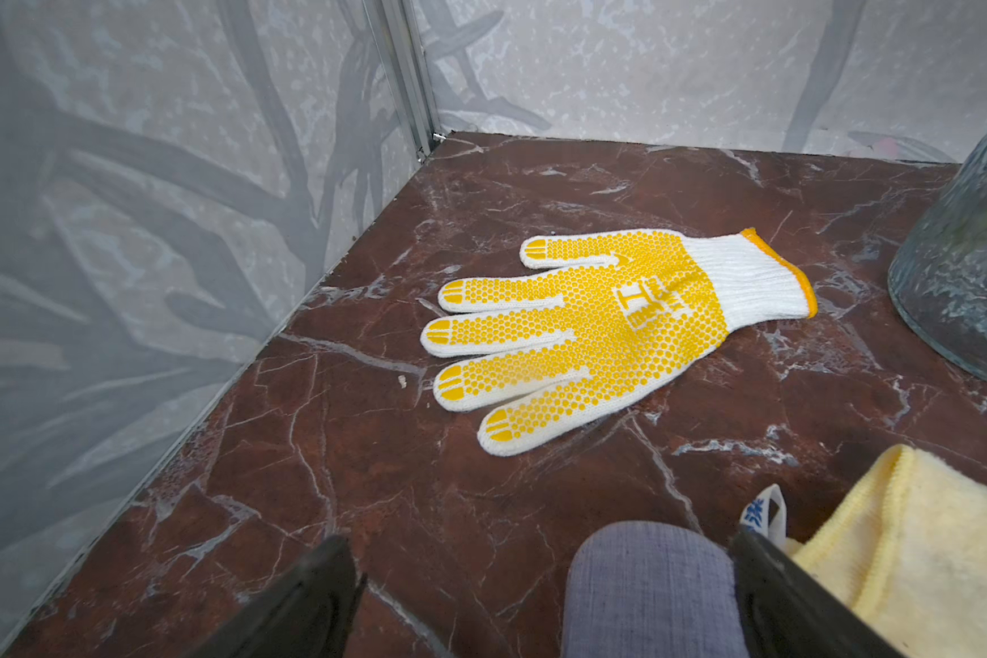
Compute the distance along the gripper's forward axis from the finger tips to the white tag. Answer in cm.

Estimated 3.6 centimetres.

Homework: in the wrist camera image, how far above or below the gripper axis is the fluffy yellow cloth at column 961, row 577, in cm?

Shift 2.9 centimetres down to line up.

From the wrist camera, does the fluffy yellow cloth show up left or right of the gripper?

Right, I think.

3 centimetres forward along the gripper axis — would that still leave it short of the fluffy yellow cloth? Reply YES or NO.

NO

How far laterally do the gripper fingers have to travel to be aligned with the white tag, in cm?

Around 7.8 centimetres right.

